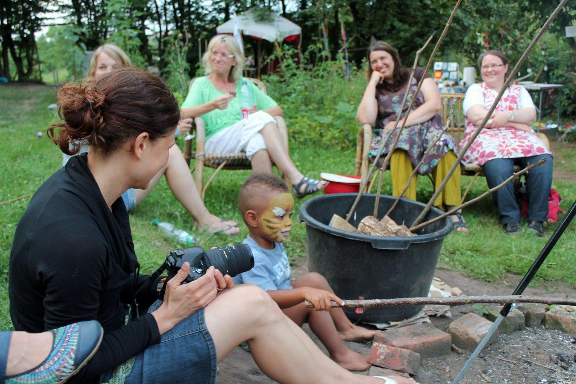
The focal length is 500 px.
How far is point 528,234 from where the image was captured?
389 cm

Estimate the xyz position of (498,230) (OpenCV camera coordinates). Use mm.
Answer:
(1682, 309, 4016)

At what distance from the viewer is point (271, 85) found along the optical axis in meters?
7.44

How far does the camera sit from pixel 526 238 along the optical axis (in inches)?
150

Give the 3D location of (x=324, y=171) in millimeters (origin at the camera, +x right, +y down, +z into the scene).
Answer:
(404, -228, 5547)

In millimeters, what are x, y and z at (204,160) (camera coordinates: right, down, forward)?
(-669, -256, 4031)

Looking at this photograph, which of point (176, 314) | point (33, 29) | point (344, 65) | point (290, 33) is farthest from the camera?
point (33, 29)

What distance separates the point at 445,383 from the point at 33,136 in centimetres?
640

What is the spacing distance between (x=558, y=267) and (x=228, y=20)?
12.8 m

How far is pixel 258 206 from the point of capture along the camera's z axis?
2260 mm

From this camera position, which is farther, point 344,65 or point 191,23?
point 191,23

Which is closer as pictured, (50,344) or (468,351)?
(50,344)

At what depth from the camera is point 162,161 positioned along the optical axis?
1529 mm

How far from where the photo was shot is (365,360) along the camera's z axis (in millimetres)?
2221

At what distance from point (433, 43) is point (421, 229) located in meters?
12.1

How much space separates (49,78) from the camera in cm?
2120

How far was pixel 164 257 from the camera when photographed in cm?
305

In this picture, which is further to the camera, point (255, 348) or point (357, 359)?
point (357, 359)

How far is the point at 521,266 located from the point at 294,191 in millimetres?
1782

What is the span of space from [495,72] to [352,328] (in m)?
2.82

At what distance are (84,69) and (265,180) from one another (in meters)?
7.20

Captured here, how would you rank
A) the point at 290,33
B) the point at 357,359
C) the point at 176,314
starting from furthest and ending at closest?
the point at 290,33
the point at 357,359
the point at 176,314

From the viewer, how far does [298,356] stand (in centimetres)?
163
